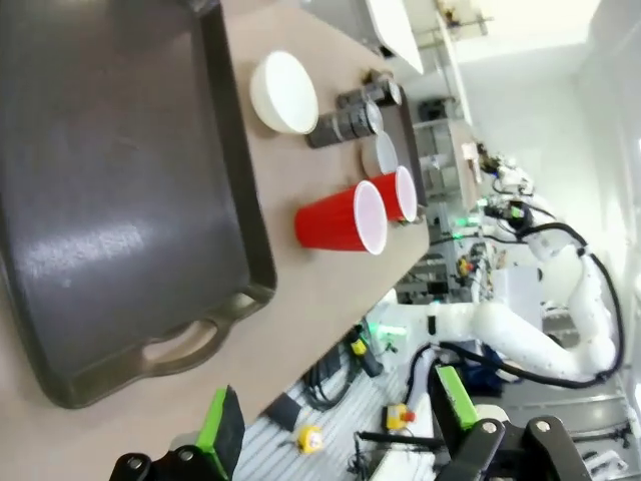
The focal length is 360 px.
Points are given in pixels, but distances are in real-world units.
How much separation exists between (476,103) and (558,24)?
5.773 ft

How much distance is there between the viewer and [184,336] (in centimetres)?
33.5

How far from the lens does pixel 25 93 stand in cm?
20.9

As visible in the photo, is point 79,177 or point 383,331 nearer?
point 79,177

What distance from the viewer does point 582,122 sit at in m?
3.507

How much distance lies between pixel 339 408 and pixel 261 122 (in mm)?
662

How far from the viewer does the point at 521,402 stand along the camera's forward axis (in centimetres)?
298.9

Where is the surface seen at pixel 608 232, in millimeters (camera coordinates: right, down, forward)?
(3489, -182, 3276)

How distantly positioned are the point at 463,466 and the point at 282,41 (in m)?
0.598

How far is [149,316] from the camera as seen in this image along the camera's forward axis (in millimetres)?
304

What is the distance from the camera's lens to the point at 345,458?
0.793 m

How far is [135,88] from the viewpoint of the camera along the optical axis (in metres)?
0.304

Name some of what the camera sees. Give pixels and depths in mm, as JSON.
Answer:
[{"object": "cup", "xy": [341, 219], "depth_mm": 441}, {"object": "bowl", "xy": [282, 91], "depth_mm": 444}, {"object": "can", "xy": [345, 124], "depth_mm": 512}]

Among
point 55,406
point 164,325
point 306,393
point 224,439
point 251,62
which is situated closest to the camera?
point 224,439

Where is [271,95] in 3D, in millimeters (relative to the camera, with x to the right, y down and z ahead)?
(-51, -191, 426)

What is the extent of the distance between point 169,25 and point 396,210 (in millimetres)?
420

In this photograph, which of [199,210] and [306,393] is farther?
[306,393]

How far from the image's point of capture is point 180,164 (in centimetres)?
34.8
